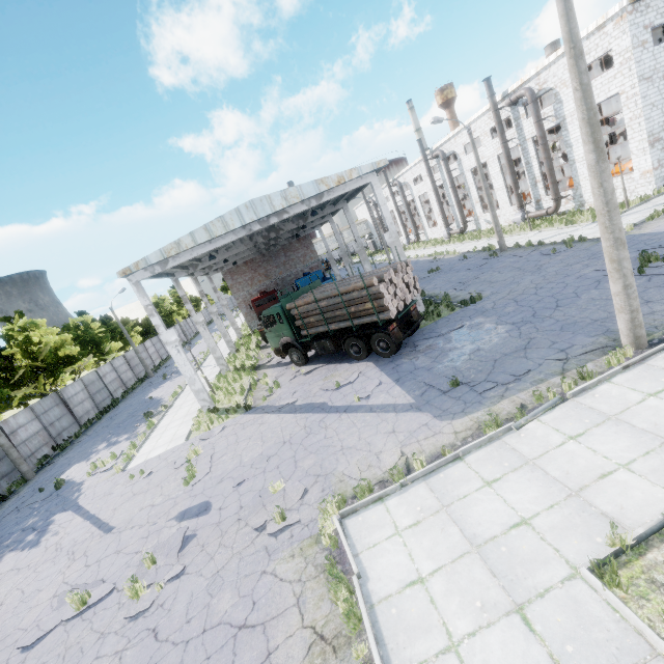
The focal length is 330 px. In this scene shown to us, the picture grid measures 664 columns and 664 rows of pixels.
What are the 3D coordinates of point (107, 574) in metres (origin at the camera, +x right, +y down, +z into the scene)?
(-5.99, 6.46, 8.85)

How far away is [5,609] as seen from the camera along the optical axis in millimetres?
9234

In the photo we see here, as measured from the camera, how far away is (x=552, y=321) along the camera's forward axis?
11.7 meters

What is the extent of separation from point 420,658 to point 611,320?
415 inches

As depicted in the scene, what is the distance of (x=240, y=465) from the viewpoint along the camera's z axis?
37.1 feet

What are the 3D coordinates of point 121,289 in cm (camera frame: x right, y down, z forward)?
(-2306, -461, 3644)

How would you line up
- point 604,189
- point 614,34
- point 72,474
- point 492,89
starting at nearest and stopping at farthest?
point 604,189 < point 72,474 < point 614,34 < point 492,89

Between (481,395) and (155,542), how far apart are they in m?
10.1

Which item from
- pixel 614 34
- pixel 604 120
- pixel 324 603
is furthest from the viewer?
pixel 604 120

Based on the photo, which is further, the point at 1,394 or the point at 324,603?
the point at 1,394

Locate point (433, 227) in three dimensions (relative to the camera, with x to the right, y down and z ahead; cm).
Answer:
(1524, -1571, 5003)

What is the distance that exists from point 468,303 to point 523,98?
22.8 meters

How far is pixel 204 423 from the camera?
1659cm

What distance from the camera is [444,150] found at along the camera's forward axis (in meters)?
39.8

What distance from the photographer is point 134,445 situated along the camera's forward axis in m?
17.2

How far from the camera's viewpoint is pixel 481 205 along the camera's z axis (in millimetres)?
38062

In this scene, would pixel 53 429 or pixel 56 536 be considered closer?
pixel 56 536

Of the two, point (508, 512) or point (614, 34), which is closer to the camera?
point (508, 512)

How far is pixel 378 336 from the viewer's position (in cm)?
1455

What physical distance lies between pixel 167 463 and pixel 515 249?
25.1m

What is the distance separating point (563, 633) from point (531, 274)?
16.6m

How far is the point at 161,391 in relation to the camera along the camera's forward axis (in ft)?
93.9

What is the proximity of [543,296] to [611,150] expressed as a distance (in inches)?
1425
